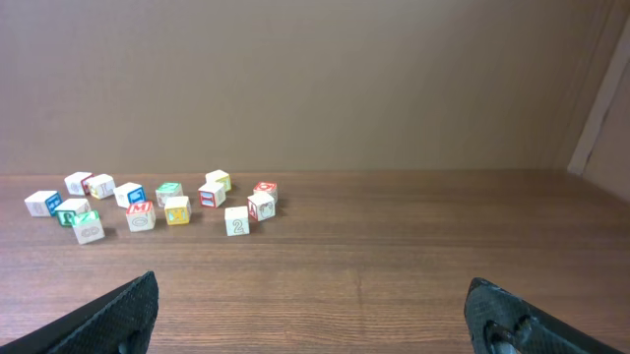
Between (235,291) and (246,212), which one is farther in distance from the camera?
(246,212)

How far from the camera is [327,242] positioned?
1.391ft

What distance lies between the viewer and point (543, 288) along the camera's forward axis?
34.9cm

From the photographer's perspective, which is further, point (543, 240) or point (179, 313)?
point (543, 240)

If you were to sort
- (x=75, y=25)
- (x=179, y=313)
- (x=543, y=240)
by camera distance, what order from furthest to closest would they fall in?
(x=75, y=25), (x=543, y=240), (x=179, y=313)

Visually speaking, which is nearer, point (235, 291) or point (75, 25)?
point (235, 291)

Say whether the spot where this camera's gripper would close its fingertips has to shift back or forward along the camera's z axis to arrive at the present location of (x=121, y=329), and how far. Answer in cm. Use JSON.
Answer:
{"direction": "back", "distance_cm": 1.7}

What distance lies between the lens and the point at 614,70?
1.811ft

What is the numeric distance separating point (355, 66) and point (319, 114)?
106 mm

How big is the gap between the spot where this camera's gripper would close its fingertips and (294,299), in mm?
259

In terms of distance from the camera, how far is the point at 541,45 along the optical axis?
55.1 centimetres

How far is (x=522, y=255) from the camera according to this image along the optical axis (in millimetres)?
402

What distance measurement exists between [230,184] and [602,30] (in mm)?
698

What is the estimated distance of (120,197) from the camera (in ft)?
1.62

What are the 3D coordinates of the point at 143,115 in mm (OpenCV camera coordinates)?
(-310, -111, 583)

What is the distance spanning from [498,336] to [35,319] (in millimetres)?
407

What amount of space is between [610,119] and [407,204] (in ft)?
1.33

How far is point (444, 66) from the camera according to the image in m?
0.56

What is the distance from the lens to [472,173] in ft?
2.06

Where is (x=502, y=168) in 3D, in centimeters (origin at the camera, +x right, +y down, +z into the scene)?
(39.0, -1.5, 64.9)

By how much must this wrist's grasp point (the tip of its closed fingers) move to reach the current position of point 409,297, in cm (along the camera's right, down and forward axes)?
(10.3, 9.4, 24.3)

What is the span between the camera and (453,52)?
21.77 inches

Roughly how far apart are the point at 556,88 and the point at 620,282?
1.230 ft

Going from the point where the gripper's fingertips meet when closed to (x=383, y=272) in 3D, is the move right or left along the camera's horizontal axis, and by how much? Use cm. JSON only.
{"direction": "right", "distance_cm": 8.4}

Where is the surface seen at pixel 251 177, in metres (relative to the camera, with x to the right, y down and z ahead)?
(-0.115, 0.003, 0.609)

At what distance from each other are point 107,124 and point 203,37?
246mm

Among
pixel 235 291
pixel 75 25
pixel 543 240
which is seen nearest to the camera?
pixel 235 291
